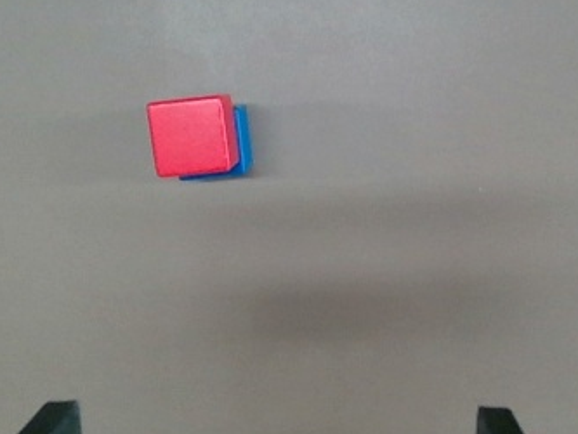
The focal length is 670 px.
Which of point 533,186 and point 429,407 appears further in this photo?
point 429,407

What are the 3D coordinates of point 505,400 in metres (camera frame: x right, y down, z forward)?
(0.183, 0.154, 0.565)

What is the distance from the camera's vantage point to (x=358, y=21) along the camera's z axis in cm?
50.8

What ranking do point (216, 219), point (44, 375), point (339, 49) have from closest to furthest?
point (339, 49) → point (216, 219) → point (44, 375)

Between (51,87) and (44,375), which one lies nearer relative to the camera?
(51,87)

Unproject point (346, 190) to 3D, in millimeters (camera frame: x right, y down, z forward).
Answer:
(46, -22, 536)

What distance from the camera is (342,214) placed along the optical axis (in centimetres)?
54.0

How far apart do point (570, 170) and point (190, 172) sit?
300mm

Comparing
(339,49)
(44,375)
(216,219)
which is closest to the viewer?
(339,49)

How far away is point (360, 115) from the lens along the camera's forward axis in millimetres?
523

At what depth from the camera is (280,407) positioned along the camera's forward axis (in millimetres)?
577

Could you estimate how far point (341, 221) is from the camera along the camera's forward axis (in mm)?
541

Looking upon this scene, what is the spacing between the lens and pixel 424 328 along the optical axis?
1.824 feet

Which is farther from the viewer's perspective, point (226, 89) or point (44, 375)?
point (44, 375)

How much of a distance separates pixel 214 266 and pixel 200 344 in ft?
0.224

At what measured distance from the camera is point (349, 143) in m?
0.528

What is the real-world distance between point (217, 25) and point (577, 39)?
279 mm

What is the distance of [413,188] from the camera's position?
0.532 m

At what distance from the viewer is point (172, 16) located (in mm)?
516

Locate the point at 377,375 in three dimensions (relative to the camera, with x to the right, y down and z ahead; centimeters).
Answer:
(7.5, 13.2, 56.7)

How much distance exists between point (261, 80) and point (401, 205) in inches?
5.87

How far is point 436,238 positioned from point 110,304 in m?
0.272

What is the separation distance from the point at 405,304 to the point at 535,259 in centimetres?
11.2
